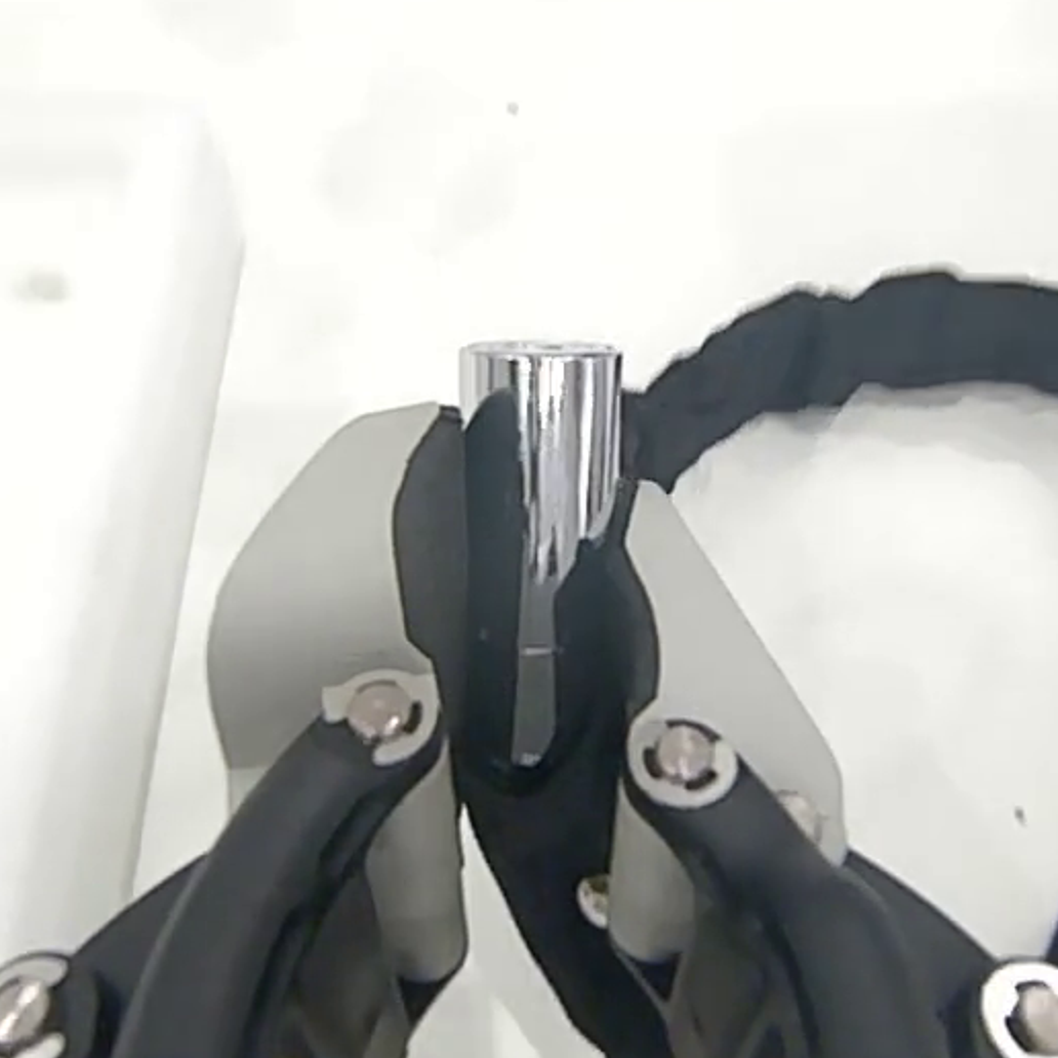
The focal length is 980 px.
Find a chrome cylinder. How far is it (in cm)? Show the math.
Position in the image: (544, 466)
Edge pixels: (541, 341), (541, 759)
Size in pixels = 759 - 341 = 418 px
Real size ≈ 4.7 cm
Distance = focal length · real size / size in pixels = 980 · 4.7 / 418 = 11.0 cm
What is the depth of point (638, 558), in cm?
10.7
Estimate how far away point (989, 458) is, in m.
0.25
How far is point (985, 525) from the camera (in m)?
0.24
